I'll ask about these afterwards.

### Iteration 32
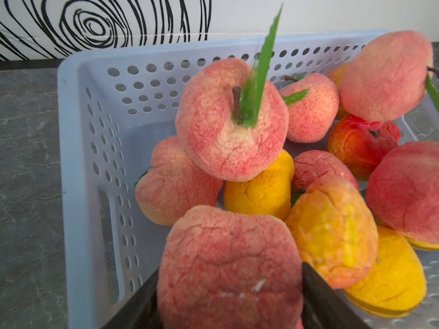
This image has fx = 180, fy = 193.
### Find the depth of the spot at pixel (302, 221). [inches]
4.6 inches

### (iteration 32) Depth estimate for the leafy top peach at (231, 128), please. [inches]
4.1 inches


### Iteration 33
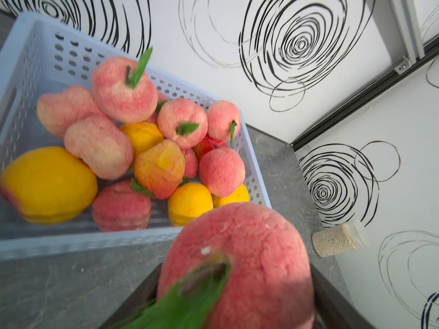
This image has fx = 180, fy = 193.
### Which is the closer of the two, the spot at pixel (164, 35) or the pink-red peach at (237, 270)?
the pink-red peach at (237, 270)

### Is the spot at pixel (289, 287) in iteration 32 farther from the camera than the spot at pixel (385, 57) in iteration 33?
nope


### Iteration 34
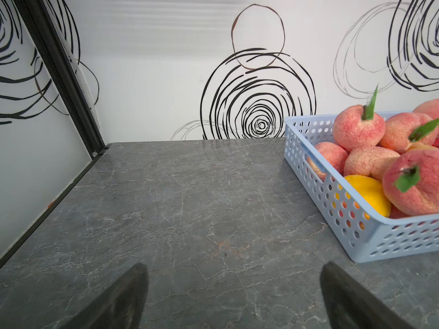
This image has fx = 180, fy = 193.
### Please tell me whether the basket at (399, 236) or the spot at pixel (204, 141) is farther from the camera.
the spot at pixel (204, 141)

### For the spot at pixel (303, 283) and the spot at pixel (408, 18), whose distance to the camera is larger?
the spot at pixel (408, 18)

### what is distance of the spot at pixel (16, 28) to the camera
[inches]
13.9 inches

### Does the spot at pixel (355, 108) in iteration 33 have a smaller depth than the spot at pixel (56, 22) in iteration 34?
nope

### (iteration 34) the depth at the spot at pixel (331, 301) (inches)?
3.2 inches

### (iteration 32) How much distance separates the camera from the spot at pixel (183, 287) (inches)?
2.6 inches

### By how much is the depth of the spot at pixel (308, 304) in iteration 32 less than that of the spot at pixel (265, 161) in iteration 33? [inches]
18.6 inches

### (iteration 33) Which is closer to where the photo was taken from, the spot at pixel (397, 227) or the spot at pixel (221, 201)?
the spot at pixel (221, 201)

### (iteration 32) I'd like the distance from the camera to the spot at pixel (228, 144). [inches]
4.2 inches

